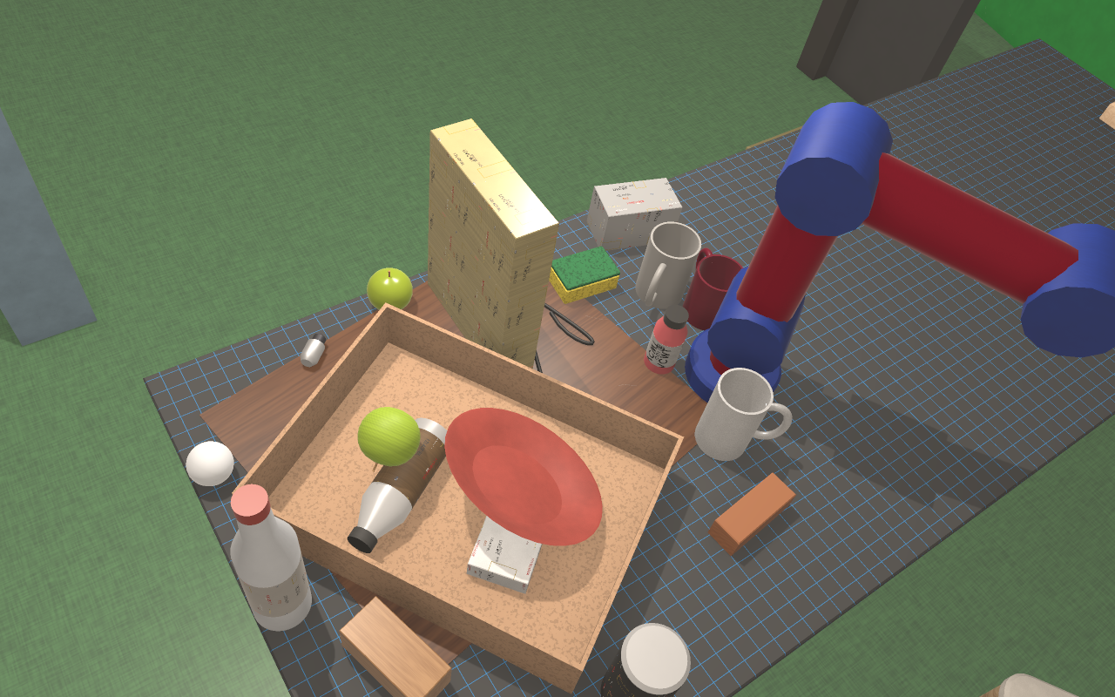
1. Tell me the distance from the viewpoint to the plate.
A: 99.9 centimetres B: 48.8 centimetres
A: 99.9 centimetres
2. What distance separates the plate at pixel x=523, y=477 from the sponge at pixel x=584, y=274?
A: 16.9 centimetres B: 33.1 centimetres C: 64.7 centimetres
B: 33.1 centimetres
3. The box at pixel x=503, y=557: how wide?
A: 6.9 centimetres B: 3.8 centimetres
A: 6.9 centimetres
4. depth from camera for the sponge at pixel x=584, y=274
A: 263.3 centimetres B: 25.0 centimetres C: 120.2 centimetres D: 54.9 centimetres
C: 120.2 centimetres
